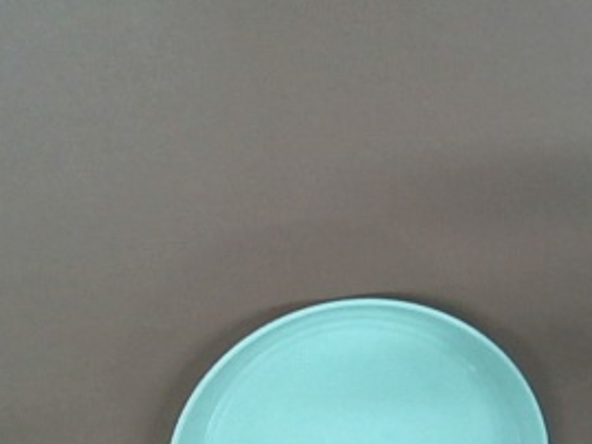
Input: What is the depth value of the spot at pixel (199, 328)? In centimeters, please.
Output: about 43.3 cm
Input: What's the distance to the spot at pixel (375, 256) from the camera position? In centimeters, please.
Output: about 42.8 cm
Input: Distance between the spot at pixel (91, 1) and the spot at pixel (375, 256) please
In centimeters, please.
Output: about 17.6 cm
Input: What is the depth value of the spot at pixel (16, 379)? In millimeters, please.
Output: about 435 mm
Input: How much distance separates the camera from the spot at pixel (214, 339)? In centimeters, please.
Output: about 43.4 cm
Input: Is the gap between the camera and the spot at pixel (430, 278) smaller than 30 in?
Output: yes
